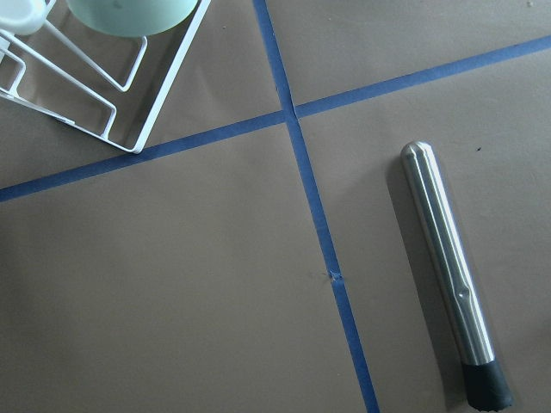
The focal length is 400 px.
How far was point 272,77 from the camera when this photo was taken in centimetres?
31.3

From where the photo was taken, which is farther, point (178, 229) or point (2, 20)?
point (178, 229)

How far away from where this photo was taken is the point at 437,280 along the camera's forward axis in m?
0.312

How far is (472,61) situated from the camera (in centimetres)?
31.5

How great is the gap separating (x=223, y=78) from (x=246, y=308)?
181 mm

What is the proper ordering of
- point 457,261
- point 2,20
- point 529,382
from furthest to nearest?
1. point 529,382
2. point 457,261
3. point 2,20

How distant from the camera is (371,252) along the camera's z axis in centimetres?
31.6

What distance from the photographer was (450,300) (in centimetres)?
30.2

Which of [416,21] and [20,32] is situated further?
[416,21]

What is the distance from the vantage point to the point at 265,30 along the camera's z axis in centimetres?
31.2

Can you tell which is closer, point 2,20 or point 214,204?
point 2,20

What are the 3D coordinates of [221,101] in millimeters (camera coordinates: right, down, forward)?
(-42, -84, 313)

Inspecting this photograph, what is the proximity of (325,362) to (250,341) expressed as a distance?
0.062 metres

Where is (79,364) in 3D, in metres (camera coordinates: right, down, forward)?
(-0.154, 0.122, 0.314)

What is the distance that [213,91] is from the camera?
31.3cm

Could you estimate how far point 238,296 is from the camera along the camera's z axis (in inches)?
12.42

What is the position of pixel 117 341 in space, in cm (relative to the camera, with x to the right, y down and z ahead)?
(-12.4, 10.4, 31.4)

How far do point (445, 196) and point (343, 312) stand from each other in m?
0.118

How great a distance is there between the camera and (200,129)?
31.3 cm

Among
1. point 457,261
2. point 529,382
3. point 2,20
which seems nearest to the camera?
point 2,20

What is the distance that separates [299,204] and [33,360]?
0.243 meters

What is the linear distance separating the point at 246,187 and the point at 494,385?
0.777 feet

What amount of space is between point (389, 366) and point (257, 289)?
0.121 meters
